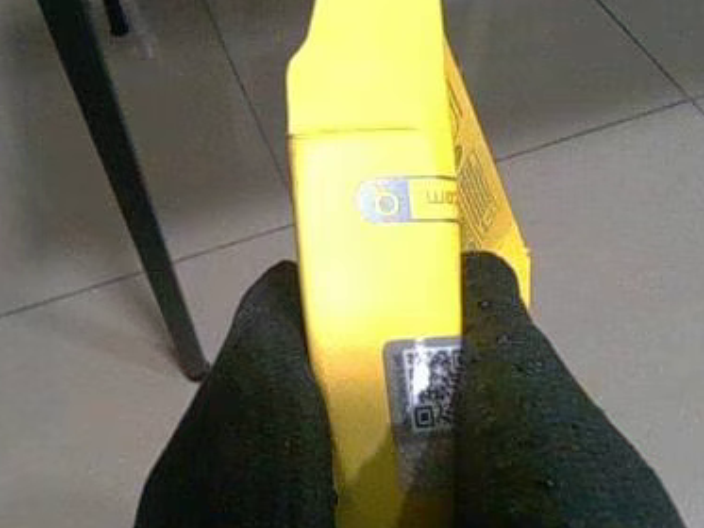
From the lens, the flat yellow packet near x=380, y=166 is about 8.4 cm away.
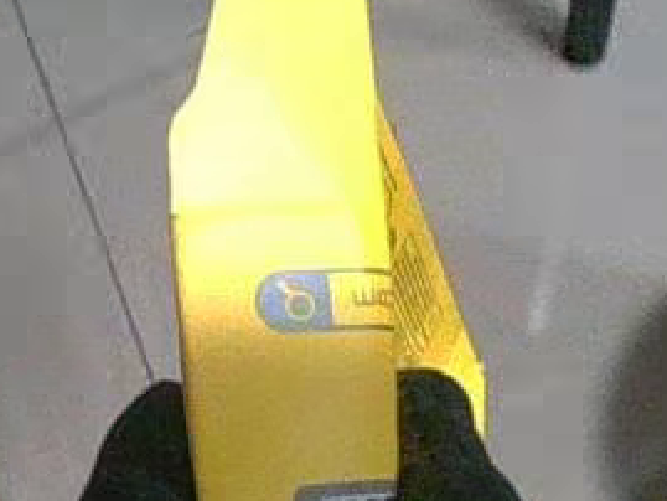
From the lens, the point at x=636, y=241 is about 74.4 cm away.
